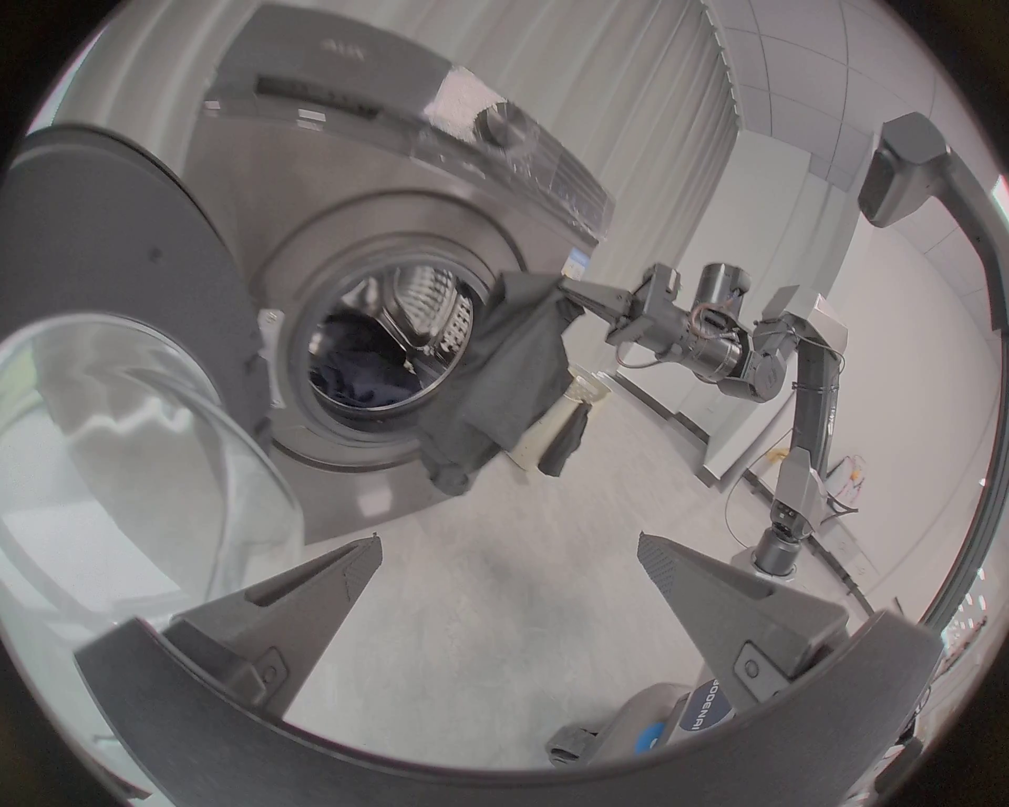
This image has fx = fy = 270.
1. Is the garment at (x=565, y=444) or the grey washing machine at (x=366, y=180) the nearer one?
the grey washing machine
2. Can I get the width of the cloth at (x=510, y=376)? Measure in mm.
111 mm
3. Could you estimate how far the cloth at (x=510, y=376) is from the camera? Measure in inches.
11.0 in
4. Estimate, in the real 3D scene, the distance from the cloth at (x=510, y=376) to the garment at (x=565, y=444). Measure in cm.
64.4 cm
